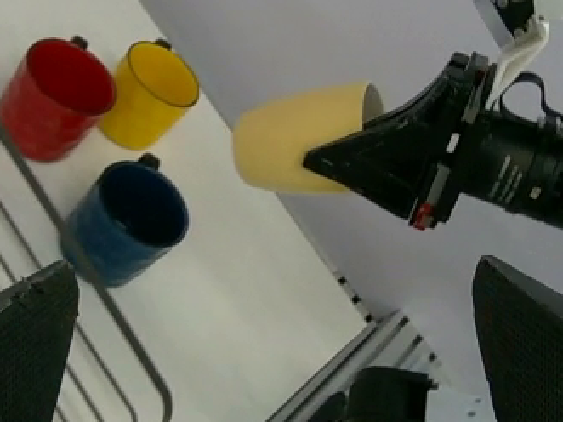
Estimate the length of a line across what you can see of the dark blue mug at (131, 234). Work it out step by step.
Physical size ≈ 7.9 cm
Endpoints: (94, 186), (153, 261)
Size in pixels = √((153 - 94)² + (261 - 186)²) = 95 px
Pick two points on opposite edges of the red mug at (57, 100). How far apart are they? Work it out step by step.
Physical size ≈ 8.1 cm
Endpoints: (18, 65), (89, 129)
Size in pixels = √((89 - 18)² + (129 - 65)²) = 96 px
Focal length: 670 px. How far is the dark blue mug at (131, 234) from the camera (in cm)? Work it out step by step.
Distance = focal length · physical size / size in pixels = 670 · 7.9 / 95 = 55.7 cm
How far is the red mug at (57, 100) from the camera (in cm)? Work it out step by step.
Distance = focal length · physical size / size in pixels = 670 · 8.1 / 96 = 56.5 cm
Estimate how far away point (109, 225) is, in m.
0.542
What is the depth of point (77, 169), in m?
0.662
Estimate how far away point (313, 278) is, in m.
0.817
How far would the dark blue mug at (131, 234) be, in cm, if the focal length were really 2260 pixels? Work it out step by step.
Distance = focal length · physical size / size in pixels = 2260 · 7.9 / 95 = 187.9 cm
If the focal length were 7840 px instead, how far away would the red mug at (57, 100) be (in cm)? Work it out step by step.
Distance = focal length · physical size / size in pixels = 7840 · 8.1 / 96 = 661.5 cm
